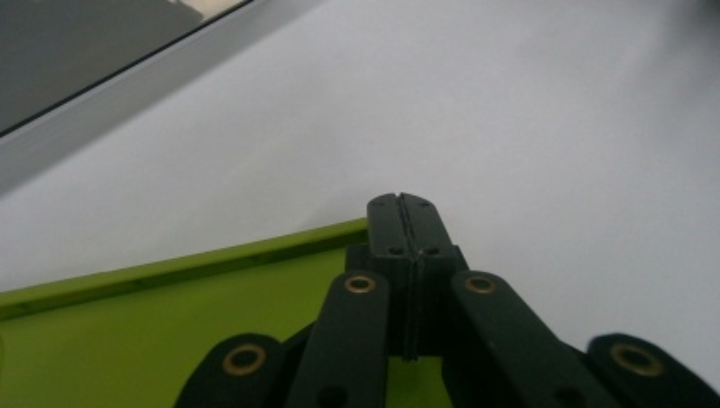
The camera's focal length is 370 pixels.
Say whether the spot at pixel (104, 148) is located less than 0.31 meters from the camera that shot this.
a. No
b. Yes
b. Yes
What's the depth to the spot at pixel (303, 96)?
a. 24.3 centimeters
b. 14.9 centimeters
b. 14.9 centimeters
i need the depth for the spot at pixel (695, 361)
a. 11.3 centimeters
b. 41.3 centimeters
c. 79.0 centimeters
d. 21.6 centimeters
a. 11.3 centimeters
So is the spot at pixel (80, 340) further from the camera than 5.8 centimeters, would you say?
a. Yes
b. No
a. Yes
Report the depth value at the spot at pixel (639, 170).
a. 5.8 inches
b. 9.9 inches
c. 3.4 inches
a. 5.8 inches
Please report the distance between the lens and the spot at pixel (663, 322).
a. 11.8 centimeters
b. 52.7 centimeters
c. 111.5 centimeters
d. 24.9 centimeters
a. 11.8 centimeters
